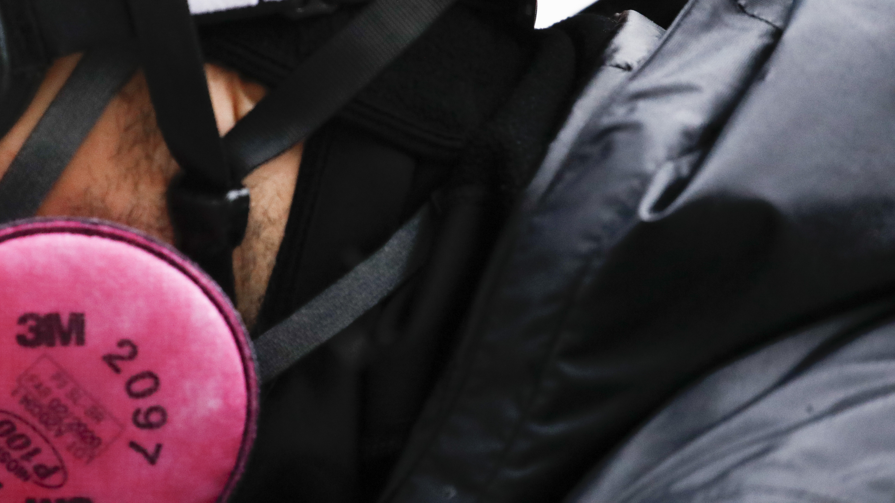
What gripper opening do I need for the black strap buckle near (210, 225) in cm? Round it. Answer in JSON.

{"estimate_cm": 2}

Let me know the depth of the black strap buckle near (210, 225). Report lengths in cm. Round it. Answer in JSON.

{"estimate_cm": 34}

